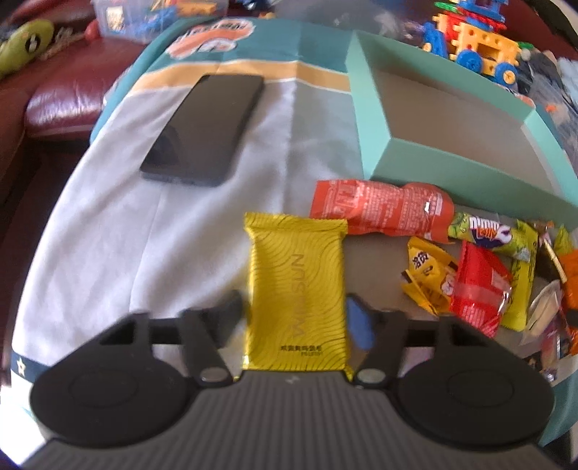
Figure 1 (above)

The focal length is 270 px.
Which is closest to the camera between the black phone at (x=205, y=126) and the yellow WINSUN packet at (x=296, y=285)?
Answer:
The yellow WINSUN packet.
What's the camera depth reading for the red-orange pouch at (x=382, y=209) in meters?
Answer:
~0.195 m.
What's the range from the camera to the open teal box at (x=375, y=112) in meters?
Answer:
~0.201 m.
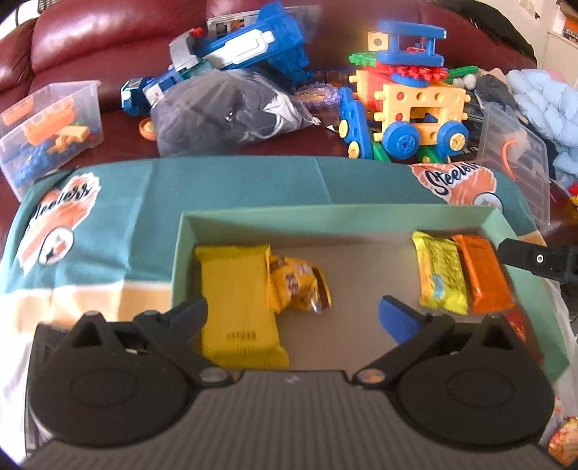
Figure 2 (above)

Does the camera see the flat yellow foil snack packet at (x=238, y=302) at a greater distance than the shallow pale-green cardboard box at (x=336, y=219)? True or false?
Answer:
False.
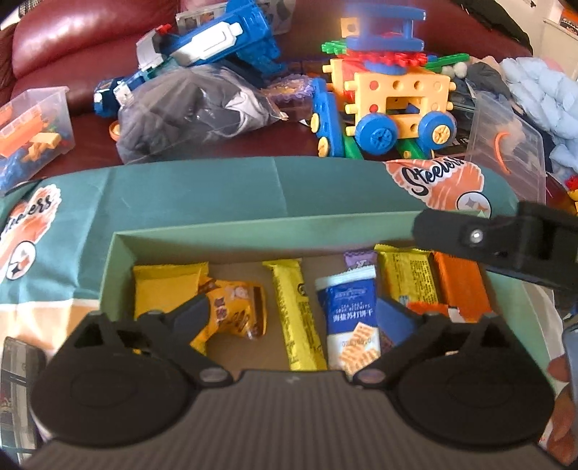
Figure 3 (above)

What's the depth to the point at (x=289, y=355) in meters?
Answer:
~0.188 m.
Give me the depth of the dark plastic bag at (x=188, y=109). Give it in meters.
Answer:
~0.374 m.
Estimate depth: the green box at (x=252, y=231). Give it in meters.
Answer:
~0.215 m.
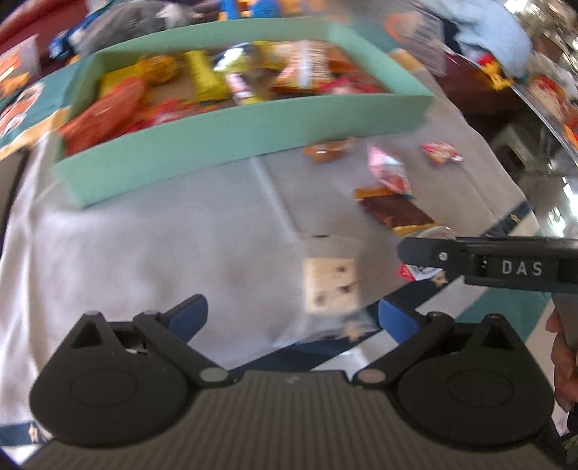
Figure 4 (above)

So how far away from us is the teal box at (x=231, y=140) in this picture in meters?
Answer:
~0.207 m.
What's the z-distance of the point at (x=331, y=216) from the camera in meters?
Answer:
~0.218 m.
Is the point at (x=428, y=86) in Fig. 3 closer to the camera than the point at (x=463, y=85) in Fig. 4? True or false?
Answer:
True.
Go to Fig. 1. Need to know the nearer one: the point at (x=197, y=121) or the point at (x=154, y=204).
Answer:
The point at (x=154, y=204).
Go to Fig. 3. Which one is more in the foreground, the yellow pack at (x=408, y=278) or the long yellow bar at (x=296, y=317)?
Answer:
The long yellow bar.
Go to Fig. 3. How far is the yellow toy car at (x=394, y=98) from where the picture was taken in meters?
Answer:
~0.389 m.
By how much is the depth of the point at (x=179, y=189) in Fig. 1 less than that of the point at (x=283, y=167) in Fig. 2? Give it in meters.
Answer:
0.153 m.
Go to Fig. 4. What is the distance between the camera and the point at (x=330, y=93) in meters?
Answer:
~0.258 m.
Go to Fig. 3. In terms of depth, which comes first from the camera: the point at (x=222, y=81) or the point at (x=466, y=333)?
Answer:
The point at (x=466, y=333).
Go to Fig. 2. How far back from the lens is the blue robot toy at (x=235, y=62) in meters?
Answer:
~0.488 m.
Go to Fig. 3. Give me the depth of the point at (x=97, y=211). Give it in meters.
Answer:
~0.259 m.
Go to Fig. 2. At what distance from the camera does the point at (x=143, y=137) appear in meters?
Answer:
~0.495 m.
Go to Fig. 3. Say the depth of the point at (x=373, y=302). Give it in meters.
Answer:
~0.203 m.
